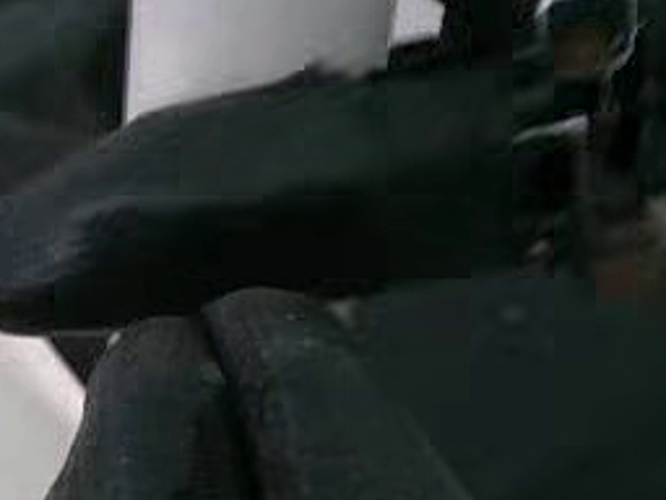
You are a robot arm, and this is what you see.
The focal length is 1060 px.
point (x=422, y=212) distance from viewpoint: 13.5cm
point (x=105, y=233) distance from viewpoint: 11.9cm
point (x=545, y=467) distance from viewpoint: 28.1cm
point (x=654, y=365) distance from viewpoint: 32.8cm
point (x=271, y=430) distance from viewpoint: 7.1cm
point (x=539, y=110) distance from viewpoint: 13.8cm
